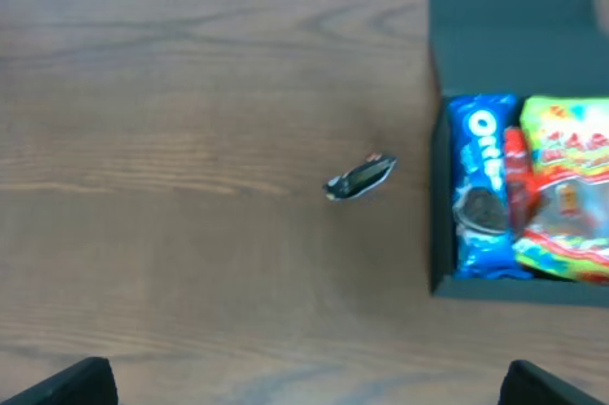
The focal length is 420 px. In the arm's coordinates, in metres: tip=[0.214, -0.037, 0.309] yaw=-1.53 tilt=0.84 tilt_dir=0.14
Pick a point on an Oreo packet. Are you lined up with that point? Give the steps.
Oreo packet: pixel (486, 111)
Spot straight below the gripper: (338, 397)
Offset right in the image ≈ 0.140 m
Offset up in the image ≈ 0.236 m
Image right, in the arm's axes = (cos(yaw), sin(yaw)) = (cos(-1.53), sin(-1.53)) = (0.041, -0.999)
Image up, in the arm's axes = (-sin(yaw), cos(yaw)) = (0.999, 0.041)
Move = offset right × image right + offset up × image up = 0.140 × (0.041, -0.999) + 0.236 × (0.999, 0.041) = (0.242, -0.130) m
Goal = tip + move = (0.214, -0.037) + (0.242, -0.130) = (0.456, -0.167) m
Distance to move = √(0.242² + (-0.130)²) = 0.275 m
Lined up (within 0.02 m)? 0.275 ≥ 0.02, so no
